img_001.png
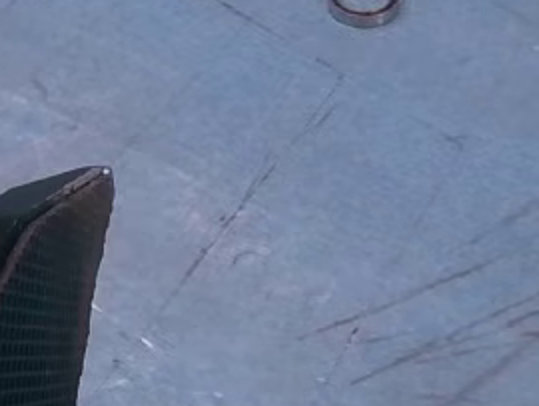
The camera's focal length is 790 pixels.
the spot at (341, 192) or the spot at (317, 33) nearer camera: spot at (341, 192)
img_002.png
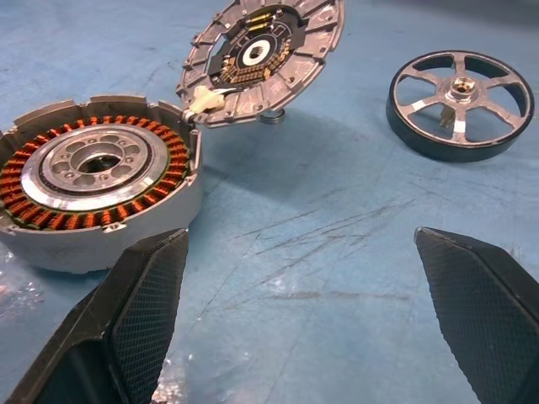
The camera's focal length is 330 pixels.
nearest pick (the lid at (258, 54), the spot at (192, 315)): spot at (192, 315)
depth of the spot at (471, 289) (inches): 3
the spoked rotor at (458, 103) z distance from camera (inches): 9
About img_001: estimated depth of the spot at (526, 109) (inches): 8
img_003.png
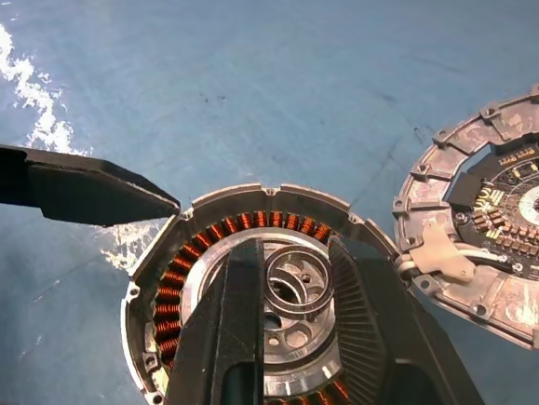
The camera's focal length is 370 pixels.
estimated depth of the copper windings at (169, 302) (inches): 5
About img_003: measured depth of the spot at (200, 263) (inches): 5
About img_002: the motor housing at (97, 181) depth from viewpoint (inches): 6
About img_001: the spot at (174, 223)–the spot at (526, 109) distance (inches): 4
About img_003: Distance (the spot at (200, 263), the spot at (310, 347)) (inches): 2
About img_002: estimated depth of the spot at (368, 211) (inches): 7
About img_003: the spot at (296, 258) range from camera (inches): 5
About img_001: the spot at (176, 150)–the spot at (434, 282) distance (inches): 3
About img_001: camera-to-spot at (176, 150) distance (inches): 8
